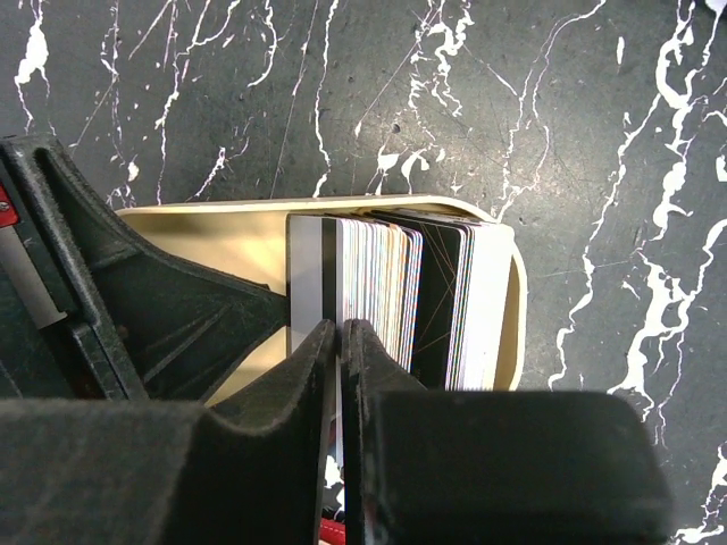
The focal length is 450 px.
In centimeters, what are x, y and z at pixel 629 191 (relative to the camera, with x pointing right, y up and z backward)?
(11.9, 3.8, -19.9)

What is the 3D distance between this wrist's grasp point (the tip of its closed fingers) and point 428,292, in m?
0.038

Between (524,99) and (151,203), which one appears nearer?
(524,99)

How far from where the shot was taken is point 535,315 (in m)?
0.215

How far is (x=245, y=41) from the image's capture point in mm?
199

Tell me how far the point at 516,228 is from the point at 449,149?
0.158 feet

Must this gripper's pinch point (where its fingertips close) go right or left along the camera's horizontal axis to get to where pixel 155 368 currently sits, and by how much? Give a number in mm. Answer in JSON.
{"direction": "left", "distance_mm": 62}

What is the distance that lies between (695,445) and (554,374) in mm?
81

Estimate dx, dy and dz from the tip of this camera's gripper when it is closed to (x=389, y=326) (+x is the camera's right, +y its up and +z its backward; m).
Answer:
(0.017, -0.002, -0.019)

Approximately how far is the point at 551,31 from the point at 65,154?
18.8cm

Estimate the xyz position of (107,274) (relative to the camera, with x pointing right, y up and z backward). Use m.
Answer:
(-0.078, 0.001, -0.135)

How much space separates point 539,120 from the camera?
0.196m

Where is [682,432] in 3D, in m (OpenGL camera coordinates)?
(0.159, -0.078, -0.222)

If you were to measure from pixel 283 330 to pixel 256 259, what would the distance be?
0.125 feet

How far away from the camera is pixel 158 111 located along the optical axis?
0.209m

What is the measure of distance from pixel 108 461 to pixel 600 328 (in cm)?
22.6

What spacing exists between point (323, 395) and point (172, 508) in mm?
84

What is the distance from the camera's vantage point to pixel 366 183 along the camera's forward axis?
20.8 cm

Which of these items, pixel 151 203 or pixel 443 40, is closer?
pixel 443 40

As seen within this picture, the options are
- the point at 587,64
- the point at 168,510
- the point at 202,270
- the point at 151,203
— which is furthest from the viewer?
the point at 151,203

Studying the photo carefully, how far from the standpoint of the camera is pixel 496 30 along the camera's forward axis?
18.9 centimetres

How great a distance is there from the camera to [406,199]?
0.568 feet

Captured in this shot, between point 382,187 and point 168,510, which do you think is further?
point 382,187

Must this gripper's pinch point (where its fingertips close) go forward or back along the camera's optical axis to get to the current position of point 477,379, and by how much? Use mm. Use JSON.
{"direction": "forward", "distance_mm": 19}

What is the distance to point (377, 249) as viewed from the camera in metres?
0.159

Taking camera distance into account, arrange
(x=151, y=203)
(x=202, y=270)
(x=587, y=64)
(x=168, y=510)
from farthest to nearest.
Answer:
1. (x=151, y=203)
2. (x=587, y=64)
3. (x=202, y=270)
4. (x=168, y=510)

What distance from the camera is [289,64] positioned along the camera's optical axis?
0.655ft
